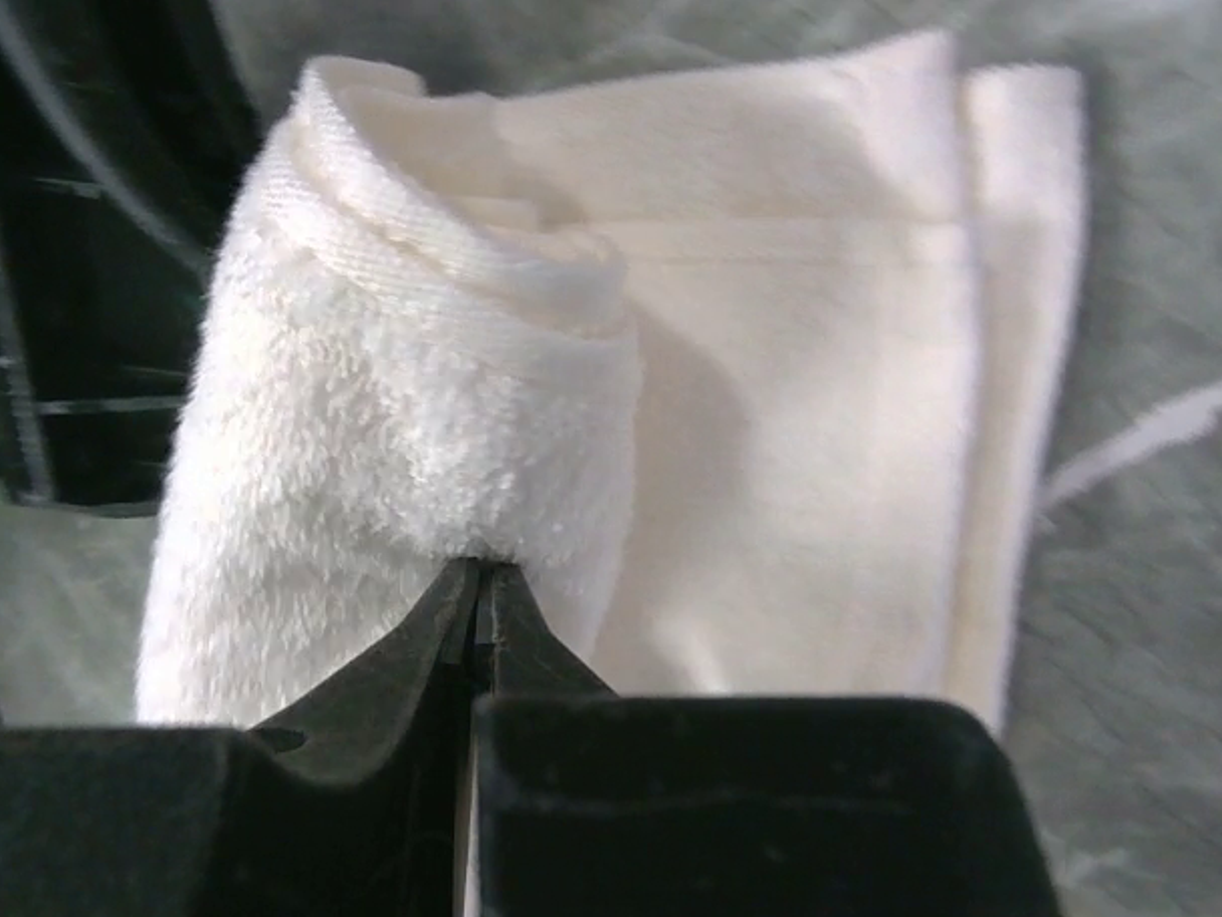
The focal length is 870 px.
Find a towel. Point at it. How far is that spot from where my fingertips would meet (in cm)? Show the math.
Where the fingertips would meet: at (484, 578), depth ≈ 14.9 cm
Towel: at (712, 226), depth ≈ 15.5 cm
Forward = object depth - fingertip depth = 15.5 - 14.9 = 0.6 cm
Right of the fingertips ≈ 4.0 cm
Down from the fingertips ≈ -6.2 cm
Straight-line distance = sqrt(forward^2 + right^2 + down^2) = sqrt(0.6^2 + 4.0^2 + (-6.2)^2) = 7.4 cm
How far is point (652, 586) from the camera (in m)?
0.17
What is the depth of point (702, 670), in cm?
16.8
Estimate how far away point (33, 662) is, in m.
0.34
